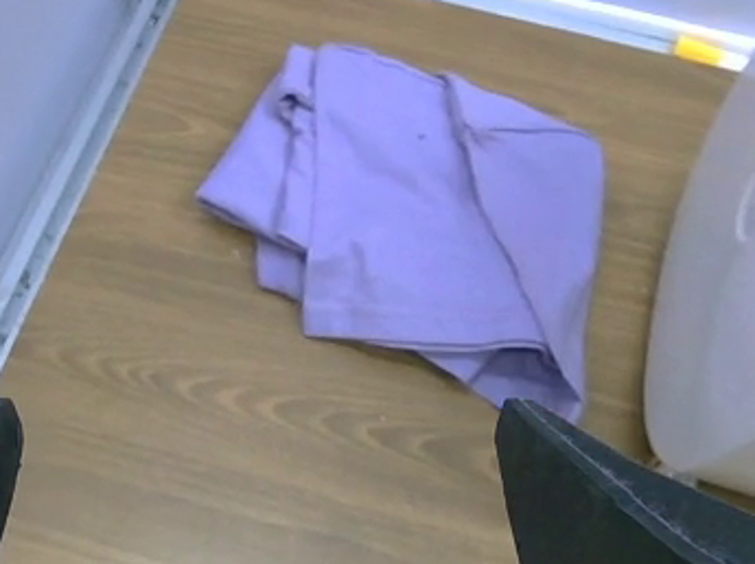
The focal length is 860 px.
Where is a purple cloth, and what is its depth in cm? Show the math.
Pixel: (414, 204)
Endpoints: (228, 149), (592, 282)
Size in the image = √((592 - 228)² + (282 - 149)²) = 388 px
Actual size ≈ 21.1 cm
Distance from the camera = focal length · actual size / size in the image = 860 · 21.1 / 388 = 46.8 cm
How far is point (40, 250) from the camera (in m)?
0.490
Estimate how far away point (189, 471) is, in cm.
42.6
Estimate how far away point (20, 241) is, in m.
0.502
